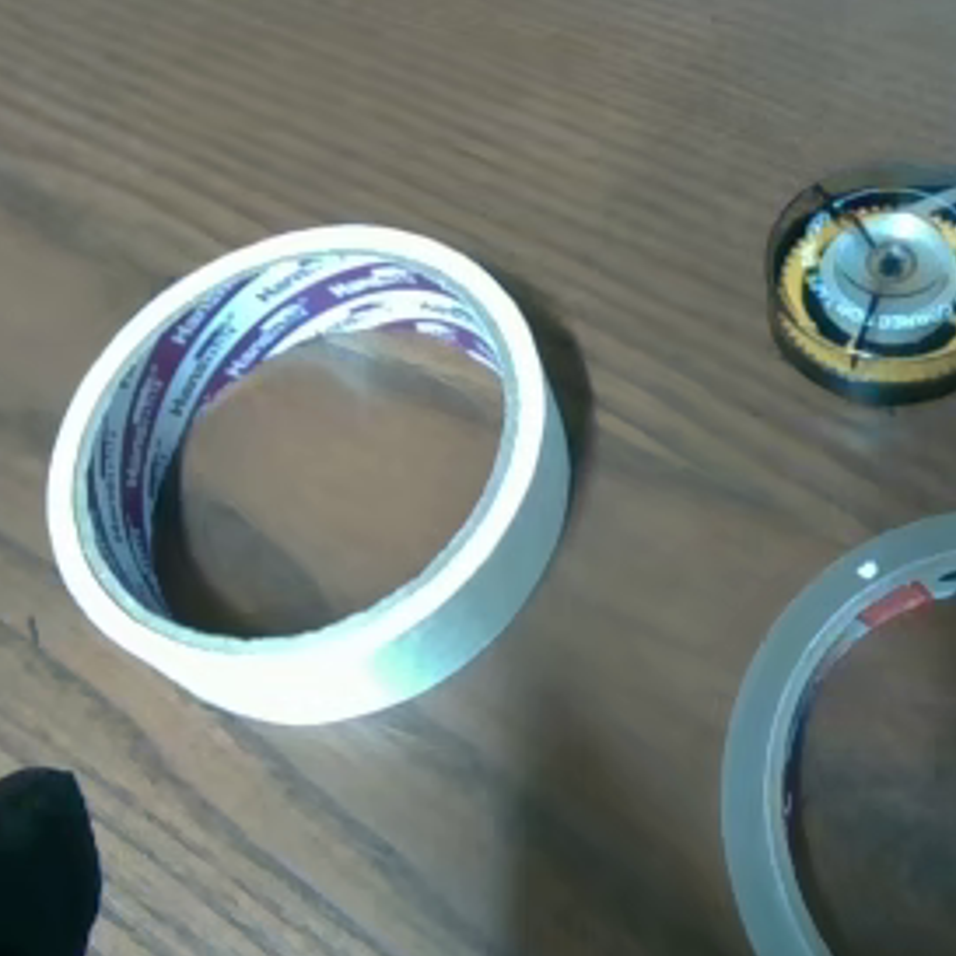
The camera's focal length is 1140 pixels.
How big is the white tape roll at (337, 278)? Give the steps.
Real size ≈ 8.8 cm
Edge pixels: (56, 562), (551, 397)
Apparent size = √((551 − 56)² + (562 − 397)²) = 522 px
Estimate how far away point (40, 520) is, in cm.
22.6
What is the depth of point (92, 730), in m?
0.20
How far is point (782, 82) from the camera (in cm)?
25.6
